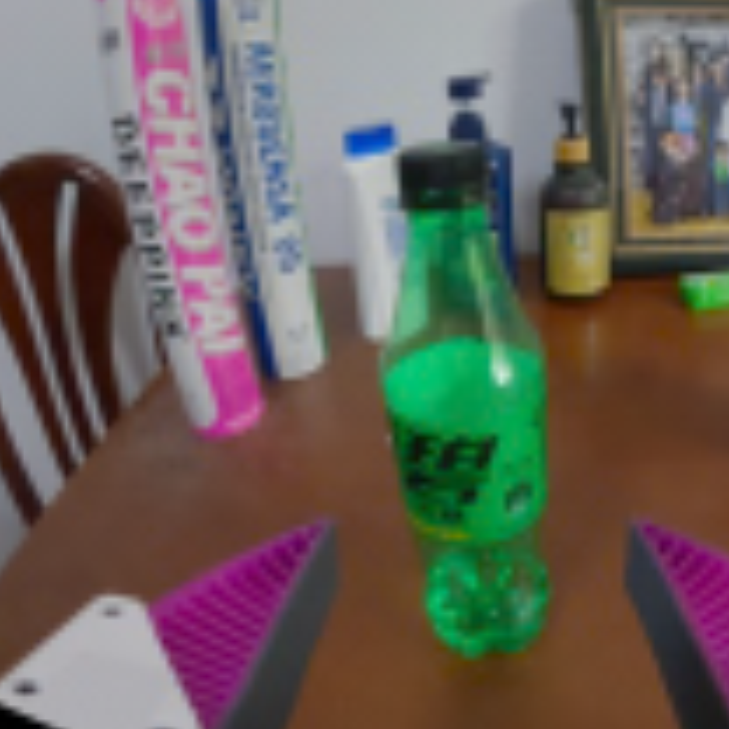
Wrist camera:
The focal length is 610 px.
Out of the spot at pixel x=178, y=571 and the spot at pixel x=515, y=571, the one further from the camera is the spot at pixel x=178, y=571.
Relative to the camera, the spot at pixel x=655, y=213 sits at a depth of 24.7 inches.
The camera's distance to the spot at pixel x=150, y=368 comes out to 35.2 inches.
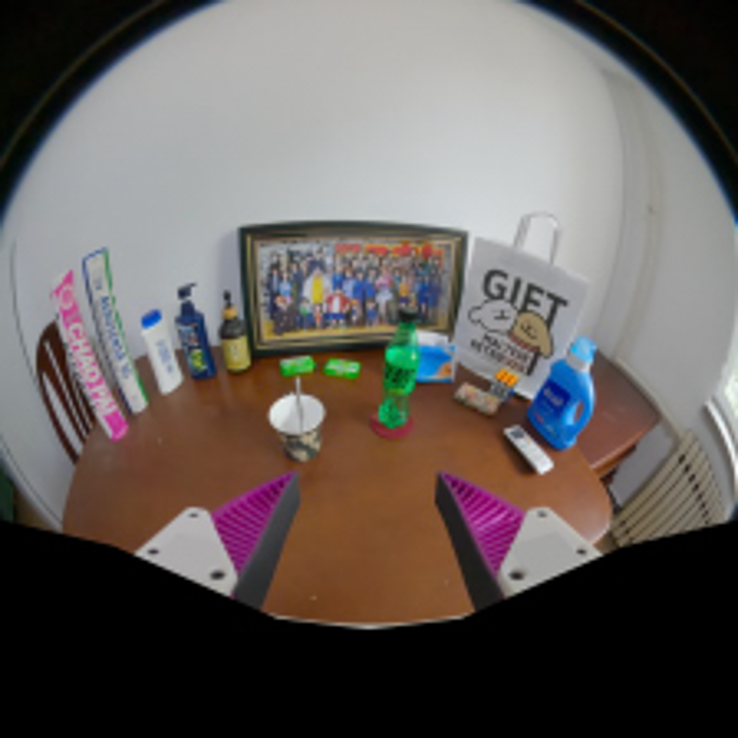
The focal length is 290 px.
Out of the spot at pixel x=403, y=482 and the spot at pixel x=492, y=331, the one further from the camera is the spot at pixel x=492, y=331.
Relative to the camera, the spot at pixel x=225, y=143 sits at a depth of 18.9 inches.
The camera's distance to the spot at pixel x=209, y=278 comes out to 26.8 inches.
